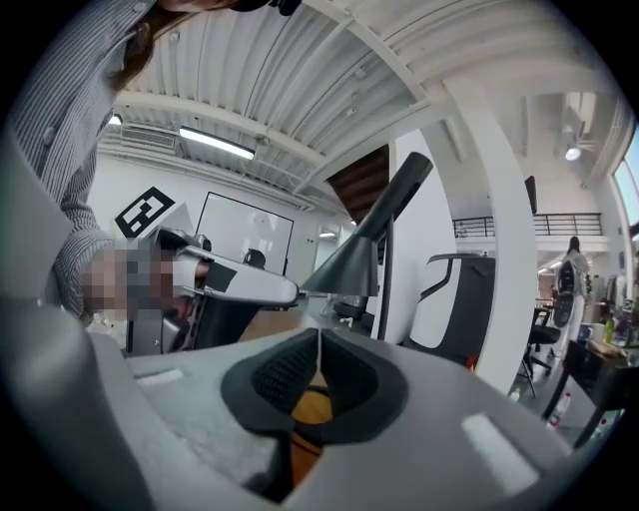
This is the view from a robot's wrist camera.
> how about the surface at (370, 280), is it farther than 10 centimetres from the camera
Reply YES or NO.
YES
> Which is at less depth: the surface at (282, 280) or the surface at (340, 196)?
the surface at (282, 280)
> what is distance between the surface at (353, 176) and the surface at (370, 280)
253 centimetres
> How far apart are the surface at (384, 155) and the surface at (340, 196) in real space, point to point?
114 centimetres
> In three-dimensional space, how far apart are the surface at (377, 188) and the surface at (319, 226)?
222 centimetres
